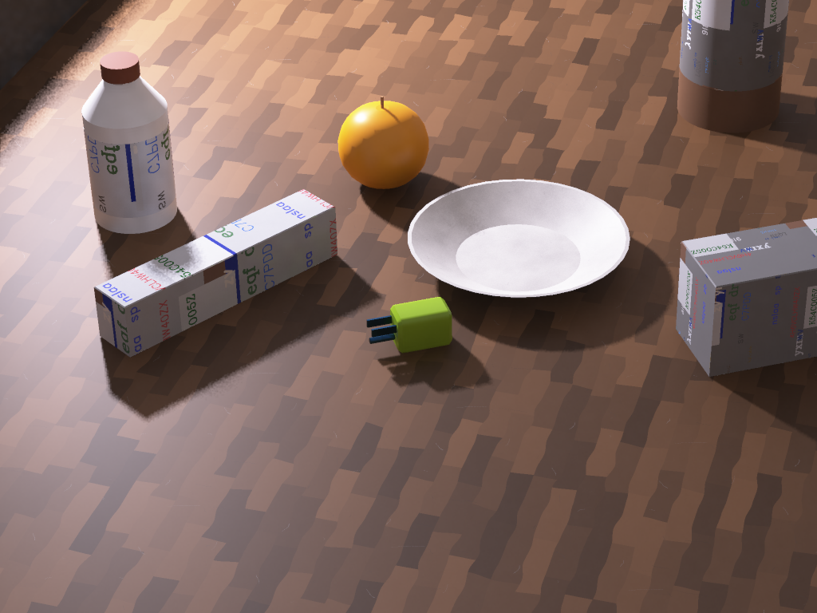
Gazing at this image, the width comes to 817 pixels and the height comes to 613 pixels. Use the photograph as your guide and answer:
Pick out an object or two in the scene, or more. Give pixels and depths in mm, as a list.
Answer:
- box (215, 272): 1546 mm
- bottle (128, 149): 1622 mm

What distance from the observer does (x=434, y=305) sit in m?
1.52

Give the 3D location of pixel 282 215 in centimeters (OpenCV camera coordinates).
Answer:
(-9.7, -7.0, 159.8)

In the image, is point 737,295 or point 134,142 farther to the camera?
point 134,142

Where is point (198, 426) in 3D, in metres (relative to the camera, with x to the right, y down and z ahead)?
(-0.146, 0.084, 1.452)

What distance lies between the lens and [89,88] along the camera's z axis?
187.0 centimetres

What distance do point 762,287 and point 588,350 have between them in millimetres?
139

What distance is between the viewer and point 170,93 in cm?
185.9

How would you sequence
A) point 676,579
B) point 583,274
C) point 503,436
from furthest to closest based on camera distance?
point 583,274
point 503,436
point 676,579

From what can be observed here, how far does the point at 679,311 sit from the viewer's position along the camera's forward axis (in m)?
1.52

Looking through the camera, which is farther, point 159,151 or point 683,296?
point 159,151

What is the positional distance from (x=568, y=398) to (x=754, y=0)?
0.43 m

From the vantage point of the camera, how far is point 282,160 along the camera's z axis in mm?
1757

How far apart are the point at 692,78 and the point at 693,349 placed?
1.142ft

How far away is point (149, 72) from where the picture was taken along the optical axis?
1895mm

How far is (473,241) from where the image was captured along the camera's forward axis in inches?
64.45

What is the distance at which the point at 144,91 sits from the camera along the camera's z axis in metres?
1.62

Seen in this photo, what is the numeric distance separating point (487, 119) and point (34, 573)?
0.66 metres
